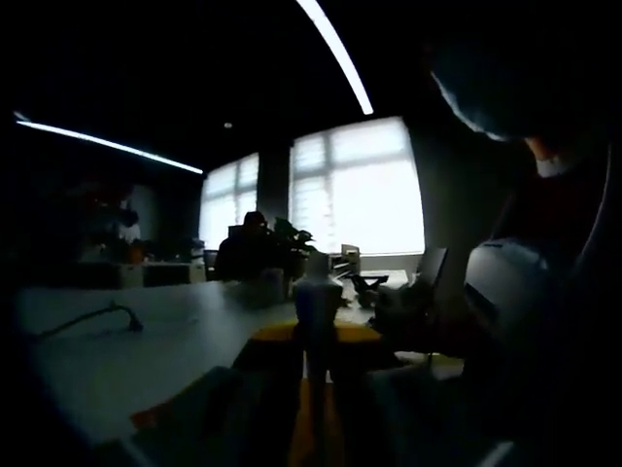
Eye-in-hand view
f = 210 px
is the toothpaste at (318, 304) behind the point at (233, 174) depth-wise nope
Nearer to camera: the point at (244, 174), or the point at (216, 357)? point at (216, 357)
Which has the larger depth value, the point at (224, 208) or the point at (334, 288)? point at (224, 208)
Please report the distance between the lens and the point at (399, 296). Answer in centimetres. 27.0
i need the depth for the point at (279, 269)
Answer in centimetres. 78.2
